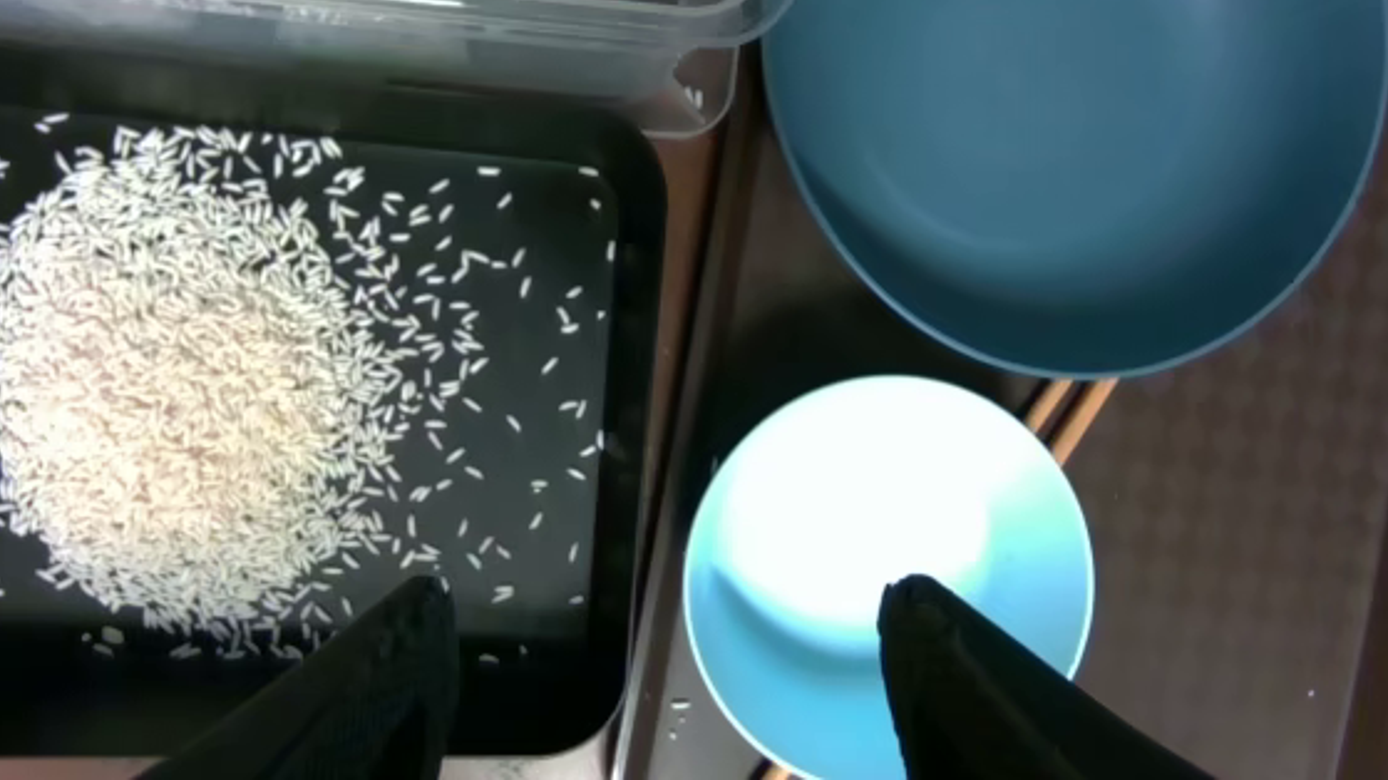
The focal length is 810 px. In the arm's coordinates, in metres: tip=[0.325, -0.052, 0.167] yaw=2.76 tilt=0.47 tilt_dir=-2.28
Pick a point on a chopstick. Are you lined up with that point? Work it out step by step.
Chopstick: at (1059, 423)
Spot straight below the gripper: (576, 427)
Offset right in the picture: about 0.175 m
Offset up in the picture: about 0.000 m
Picture right, in the arm's axes = (cos(yaw), sin(yaw)) = (cos(2.76), sin(2.76)) = (-0.928, 0.372)
Picture up, in the arm's axes = (-sin(yaw), cos(yaw)) = (-0.372, -0.928)
Move = offset right * picture right + offset up * picture up = 0.175 * (-0.928, 0.372) + 0.000 * (-0.372, -0.928) = (-0.162, 0.065) m
Target = tip + move = (0.325, -0.052) + (-0.162, 0.065) = (0.163, 0.013) m
Length of the move = sqrt((-0.162)^2 + 0.065^2) = 0.175 m
Lined up (within 0.02 m)? 0.175 >= 0.02, so no
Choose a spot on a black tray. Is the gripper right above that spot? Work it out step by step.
Black tray: at (31, 696)
Spot straight below the gripper: (576, 427)
Offset right in the picture: about -0.161 m
Offset up in the picture: about -0.076 m
Picture right, in the arm's axes = (cos(yaw), sin(yaw)) = (cos(2.76), sin(2.76)) = (-0.928, 0.372)
Picture up, in the arm's axes = (-sin(yaw), cos(yaw)) = (-0.372, -0.928)
Move = offset right * picture right + offset up * picture up = -0.161 * (-0.928, 0.372) + (-0.076) * (-0.372, -0.928) = (0.178, 0.011) m
Target = tip + move = (0.325, -0.052) + (0.178, 0.011) = (0.503, -0.041) m
Length of the move = sqrt(0.178^2 + 0.011^2) = 0.178 m
Lined up (within 0.02 m)? 0.178 >= 0.02, so no
